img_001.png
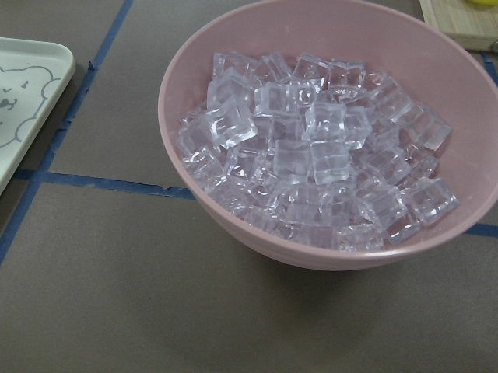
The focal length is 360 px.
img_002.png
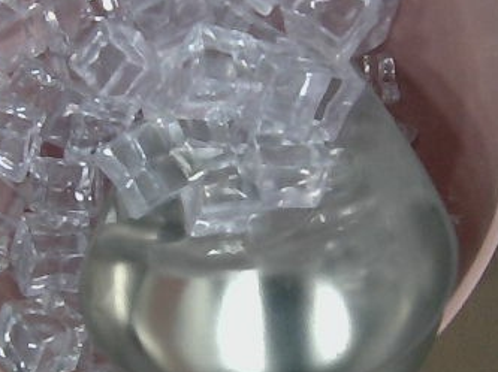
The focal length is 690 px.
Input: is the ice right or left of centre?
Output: Left.
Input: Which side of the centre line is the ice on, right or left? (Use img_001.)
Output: Right.
